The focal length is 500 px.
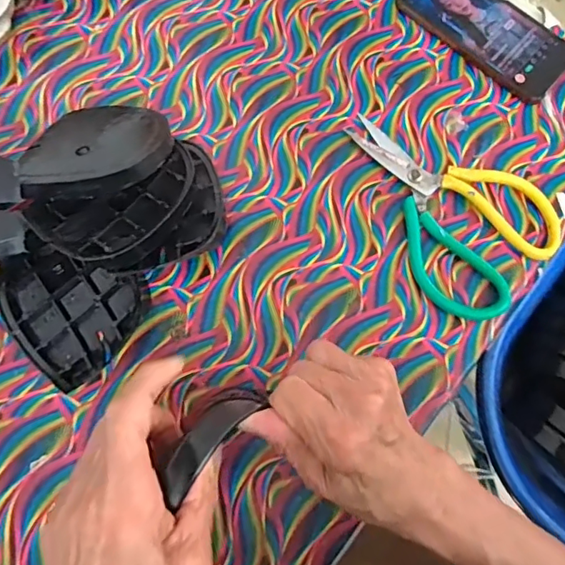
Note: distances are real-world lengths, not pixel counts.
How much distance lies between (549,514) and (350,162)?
30.8cm

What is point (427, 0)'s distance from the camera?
0.416 m

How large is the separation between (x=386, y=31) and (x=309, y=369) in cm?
31.2

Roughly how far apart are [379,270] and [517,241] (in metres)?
0.111

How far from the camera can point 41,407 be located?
0.377m

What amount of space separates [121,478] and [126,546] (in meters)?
0.026

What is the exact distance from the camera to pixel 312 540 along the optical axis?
0.358 meters

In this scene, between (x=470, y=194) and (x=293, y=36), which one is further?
(x=293, y=36)

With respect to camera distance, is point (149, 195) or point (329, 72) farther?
point (329, 72)

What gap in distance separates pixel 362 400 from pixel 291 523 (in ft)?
0.384

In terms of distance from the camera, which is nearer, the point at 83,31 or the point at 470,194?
the point at 470,194

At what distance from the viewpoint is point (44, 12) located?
44.1cm

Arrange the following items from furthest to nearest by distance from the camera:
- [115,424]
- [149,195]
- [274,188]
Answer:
[274,188] → [149,195] → [115,424]

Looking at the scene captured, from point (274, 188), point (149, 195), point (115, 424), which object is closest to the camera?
point (115, 424)

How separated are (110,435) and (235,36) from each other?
34.1cm

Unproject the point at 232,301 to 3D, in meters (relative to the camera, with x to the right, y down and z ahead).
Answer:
(-0.035, 0.009, 0.385)

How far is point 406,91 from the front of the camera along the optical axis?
1.354ft

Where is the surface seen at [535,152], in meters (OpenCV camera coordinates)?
(0.218, -0.112, 0.398)

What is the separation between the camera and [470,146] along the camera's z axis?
40.2 centimetres

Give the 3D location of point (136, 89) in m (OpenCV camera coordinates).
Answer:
(-0.126, -0.170, 0.421)

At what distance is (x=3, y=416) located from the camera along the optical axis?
37.8 cm

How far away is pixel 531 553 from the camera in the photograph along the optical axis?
1.084 ft

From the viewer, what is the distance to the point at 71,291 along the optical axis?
38.8cm
